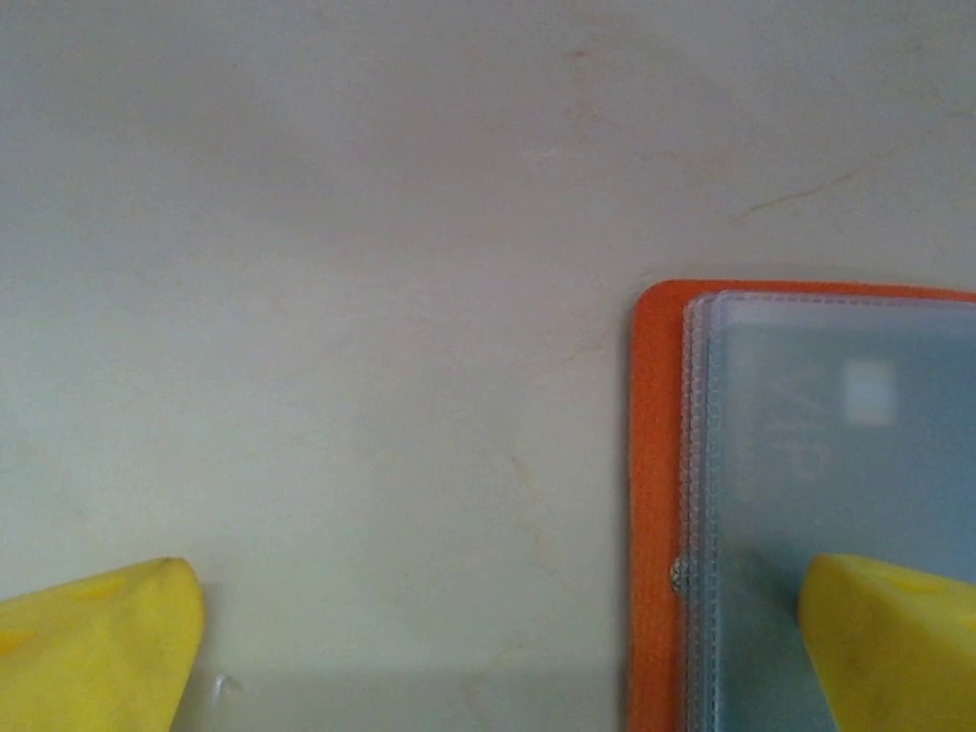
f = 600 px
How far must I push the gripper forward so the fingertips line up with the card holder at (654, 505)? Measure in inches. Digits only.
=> 0.6
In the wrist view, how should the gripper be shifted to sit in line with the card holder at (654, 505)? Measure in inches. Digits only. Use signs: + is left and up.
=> [-1.1, 0.2]
